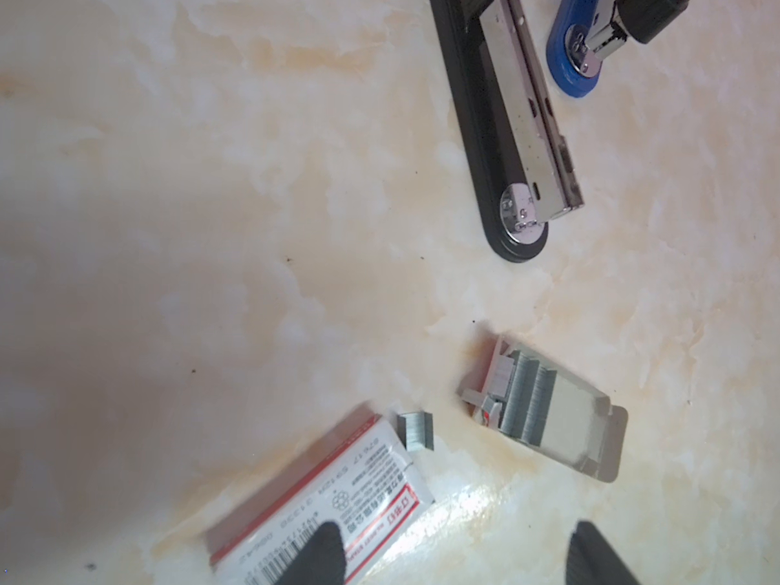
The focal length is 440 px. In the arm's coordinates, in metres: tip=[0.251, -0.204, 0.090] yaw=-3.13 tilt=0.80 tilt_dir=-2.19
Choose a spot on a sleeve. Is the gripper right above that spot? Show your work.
Sleeve: at (339, 495)
Going straight down, the gripper lands at: (344, 479)
Gap right in the picture ≈ -0.002 m
Gap up in the picture ≈ -0.005 m
Picture right, in the arm's axes = (cos(yaw), sin(yaw)) = (cos(-3.13), sin(-3.13)) = (-1.000, -0.012)
Picture up, in the arm's axes = (-sin(yaw), cos(yaw)) = (0.012, -1.000)
Move = gap right × picture right + gap up × picture up = -0.002 × (-1.000, -0.012) + (-0.005) × (0.012, -1.000) = (0.002, 0.005) m
Target = tip + move = (0.251, -0.204) + (0.002, 0.005) = (0.253, -0.199) m
Distance to move = √(0.002² + 0.005²) = 0.005 m
Lined up (within 0.02 m)? 0.005 < 0.02, so yes
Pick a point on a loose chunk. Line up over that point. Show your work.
Loose chunk: at (415, 432)
Going straight down, the gripper lands at: (344, 479)
Gap right in the picture ≈ 0.033 m
Gap up in the picture ≈ 0.011 m
Picture right, in the arm's axes = (cos(yaw), sin(yaw)) = (cos(-3.13), sin(-3.13)) = (-1.000, -0.012)
Picture up, in the arm's axes = (-sin(yaw), cos(yaw)) = (0.012, -1.000)
Move = gap right × picture right + gap up × picture up = 0.033 × (-1.000, -0.012) + 0.011 × (0.012, -1.000) = (-0.033, -0.011) m
Target = tip + move = (0.251, -0.204) + (-0.033, -0.011) = (0.218, -0.215) m
Distance to move = √((-0.033)² + (-0.011)²) = 0.035 m
Already lined up (within 0.02 m)? 0.035 ≥ 0.02, so no
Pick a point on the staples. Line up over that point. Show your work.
Staples: at (520, 395)
Going straight down, the gripper lands at: (344, 479)
Gap right in the picture ≈ 0.087 m
Gap up in the picture ≈ 0.024 m
Picture right, in the arm's axes = (cos(yaw), sin(yaw)) = (cos(-3.13), sin(-3.13)) = (-1.000, -0.012)
Picture up, in the arm's axes = (-sin(yaw), cos(yaw)) = (0.012, -1.000)
Move = gap right × picture right + gap up × picture up = 0.087 × (-1.000, -0.012) + 0.024 × (0.012, -1.000) = (-0.087, -0.025) m
Target = tip + move = (0.251, -0.204) + (-0.087, -0.025) = (0.164, -0.229) m
Distance to move = √((-0.087)² + (-0.025)²) = 0.091 m
Already lined up (within 0.02 m)? 0.091 ≥ 0.02, so no
